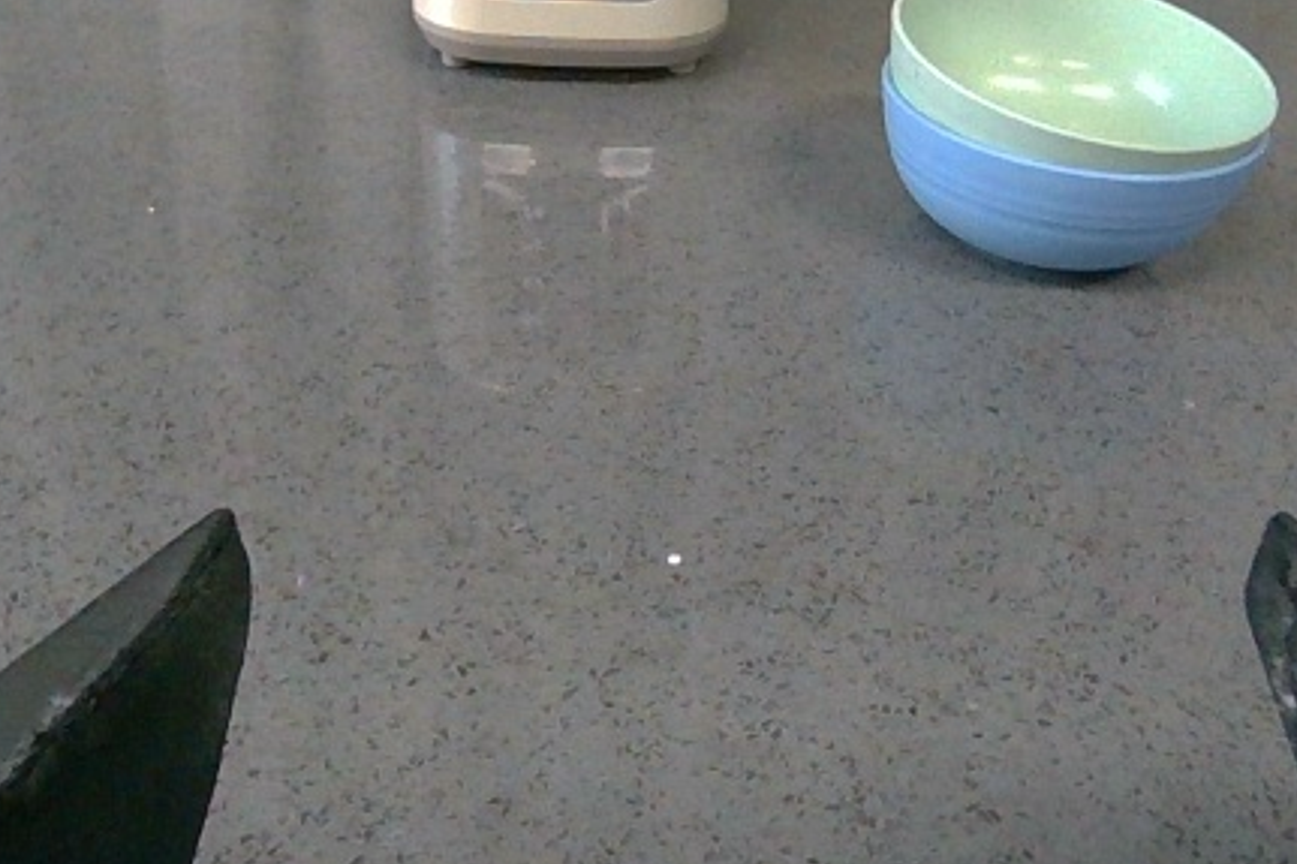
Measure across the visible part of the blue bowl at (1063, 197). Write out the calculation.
True size ≈ 11.1 cm
Opposite edges: (892, 156), (1218, 213)
Size in pixels = sqrt((1218 - 892)^2 + (213 - 156)^2) = 331 px
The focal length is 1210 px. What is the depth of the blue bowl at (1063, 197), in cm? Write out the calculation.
Depth = focal length * true size / size in pixels = 1210 * 11.1 / 331 = 40.6 cm
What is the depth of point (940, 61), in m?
0.471
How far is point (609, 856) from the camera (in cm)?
23.9
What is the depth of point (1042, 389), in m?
0.377
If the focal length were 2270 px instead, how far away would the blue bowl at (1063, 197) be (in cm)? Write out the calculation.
Depth = focal length * true size / size in pixels = 2270 * 11.1 / 331 = 76.1 cm
